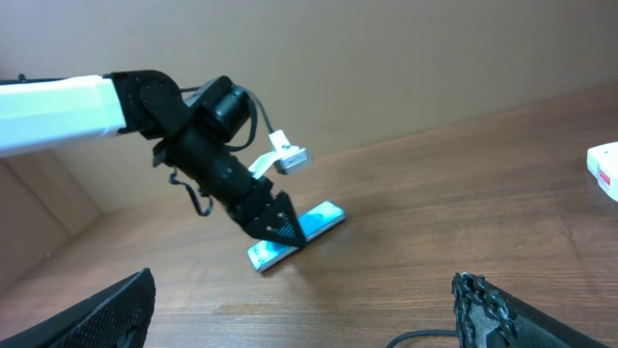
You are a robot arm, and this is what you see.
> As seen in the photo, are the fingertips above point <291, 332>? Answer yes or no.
yes
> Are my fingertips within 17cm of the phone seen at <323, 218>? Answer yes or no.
no
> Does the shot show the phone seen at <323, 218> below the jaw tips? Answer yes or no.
no
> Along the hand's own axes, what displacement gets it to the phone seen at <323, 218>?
right: 2.2cm, then down: 17.0cm, then forward: 30.2cm
